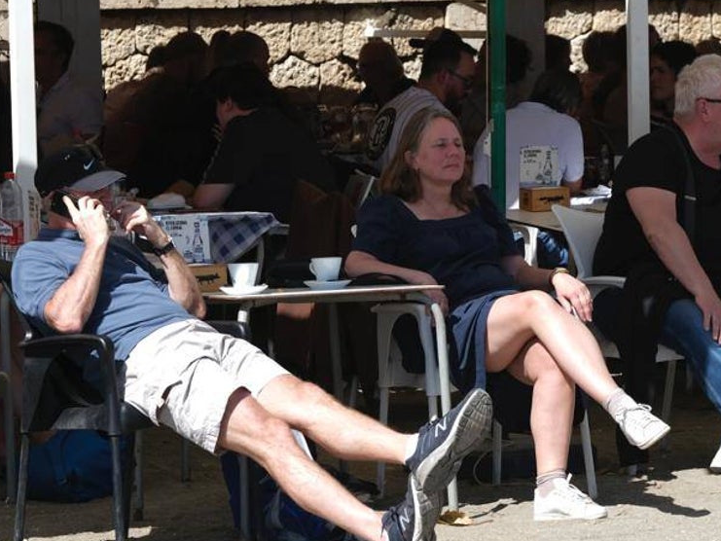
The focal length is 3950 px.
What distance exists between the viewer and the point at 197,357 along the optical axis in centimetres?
1007

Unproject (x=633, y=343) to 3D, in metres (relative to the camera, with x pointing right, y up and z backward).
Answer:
(0.83, -0.22, -12.02)

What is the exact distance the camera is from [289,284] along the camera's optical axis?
11444mm

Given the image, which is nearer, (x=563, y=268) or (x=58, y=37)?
(x=563, y=268)

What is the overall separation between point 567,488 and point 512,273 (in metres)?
1.35

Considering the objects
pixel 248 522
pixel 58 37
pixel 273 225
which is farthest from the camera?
pixel 58 37

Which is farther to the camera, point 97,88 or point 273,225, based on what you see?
point 97,88

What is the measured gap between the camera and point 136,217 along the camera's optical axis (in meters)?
10.7

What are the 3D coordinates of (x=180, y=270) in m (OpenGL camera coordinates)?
(-0.49, 0.00, -10.78)

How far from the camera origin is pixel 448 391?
1111 centimetres

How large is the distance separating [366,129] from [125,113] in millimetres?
2492

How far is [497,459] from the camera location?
39.5 ft

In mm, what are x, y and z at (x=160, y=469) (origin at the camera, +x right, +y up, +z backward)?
(-655, -650, -12898)

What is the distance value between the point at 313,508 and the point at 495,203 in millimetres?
3668

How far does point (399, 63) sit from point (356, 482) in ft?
33.8

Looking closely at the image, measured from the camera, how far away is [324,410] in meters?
9.89

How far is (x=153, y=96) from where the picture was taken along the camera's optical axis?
56.7 feet

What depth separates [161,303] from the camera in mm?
10550

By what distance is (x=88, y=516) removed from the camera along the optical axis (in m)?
11.4

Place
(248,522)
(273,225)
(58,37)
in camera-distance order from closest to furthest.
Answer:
(248,522) → (273,225) → (58,37)

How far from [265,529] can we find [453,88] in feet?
24.1

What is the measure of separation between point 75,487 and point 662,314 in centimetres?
187

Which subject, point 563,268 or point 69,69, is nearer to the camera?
point 563,268
